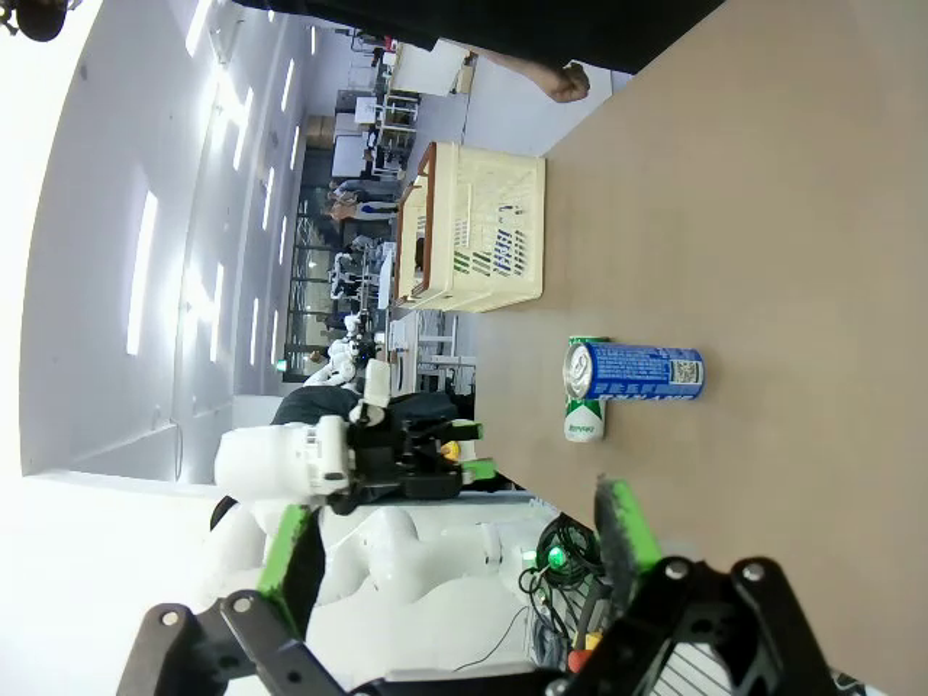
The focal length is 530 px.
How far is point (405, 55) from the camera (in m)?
4.056
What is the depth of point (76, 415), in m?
2.171
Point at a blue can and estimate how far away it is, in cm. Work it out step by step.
Position in the image: (638, 371)
Opposite edges: (634, 345), (634, 399)
Span in pixels = 399 - 345 = 54 px
Actual span: about 4.9 cm
Distance = focal length * actual span / span in pixels = 530 * 4.9 / 54 = 48.1 cm
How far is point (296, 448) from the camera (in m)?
0.580
